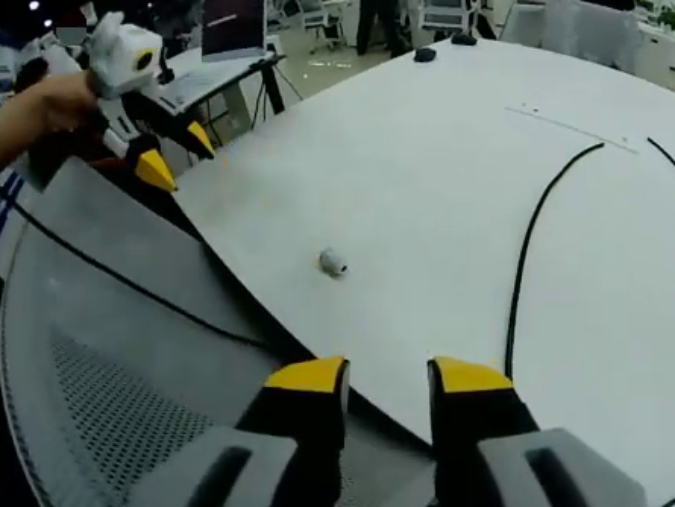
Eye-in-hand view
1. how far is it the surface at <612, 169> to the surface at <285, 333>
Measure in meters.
0.521 meters
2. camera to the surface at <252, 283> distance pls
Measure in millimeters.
375 millimeters
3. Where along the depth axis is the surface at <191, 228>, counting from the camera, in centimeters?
48.9 centimeters
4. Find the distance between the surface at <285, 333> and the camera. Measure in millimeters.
331 millimeters
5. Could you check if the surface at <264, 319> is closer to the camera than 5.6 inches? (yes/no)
no
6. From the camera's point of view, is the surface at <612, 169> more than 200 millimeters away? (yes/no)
yes
